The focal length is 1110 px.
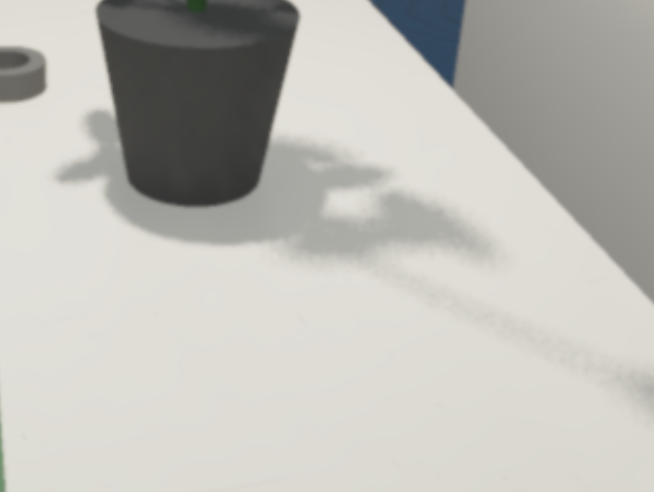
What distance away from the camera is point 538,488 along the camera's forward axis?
0.42 m

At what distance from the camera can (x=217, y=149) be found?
0.56 m

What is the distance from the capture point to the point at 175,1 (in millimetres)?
575

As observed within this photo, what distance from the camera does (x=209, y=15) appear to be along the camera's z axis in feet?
1.83

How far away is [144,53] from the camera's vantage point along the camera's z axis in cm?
52.5

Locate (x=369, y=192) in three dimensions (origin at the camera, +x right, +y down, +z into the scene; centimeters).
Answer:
(2.3, -2.9, 61.2)

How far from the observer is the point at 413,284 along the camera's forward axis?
535 millimetres

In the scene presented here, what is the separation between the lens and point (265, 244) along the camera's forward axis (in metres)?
0.56

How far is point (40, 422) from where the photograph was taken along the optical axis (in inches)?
16.76

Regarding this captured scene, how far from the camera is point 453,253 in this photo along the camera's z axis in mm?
563
